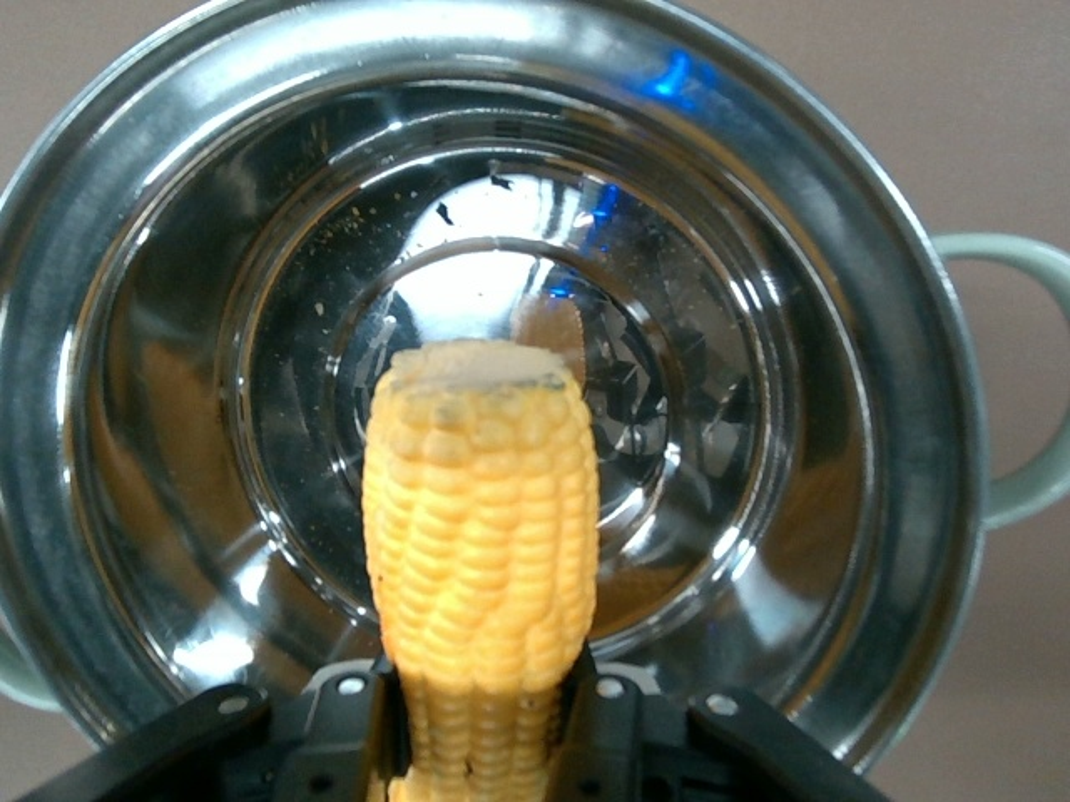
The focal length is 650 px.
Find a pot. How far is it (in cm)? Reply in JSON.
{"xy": [295, 192], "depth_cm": 19.6}
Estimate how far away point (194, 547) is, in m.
0.21
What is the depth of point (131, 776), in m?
0.09
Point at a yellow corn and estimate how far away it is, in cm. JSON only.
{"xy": [480, 477], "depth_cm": 9.8}
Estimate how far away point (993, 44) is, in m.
0.23
